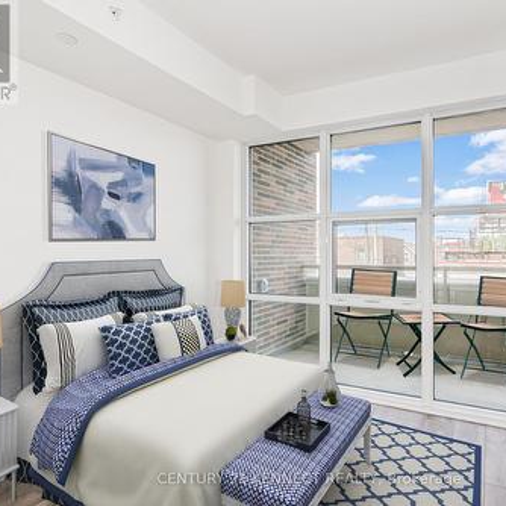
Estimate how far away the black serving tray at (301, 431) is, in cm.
182.1
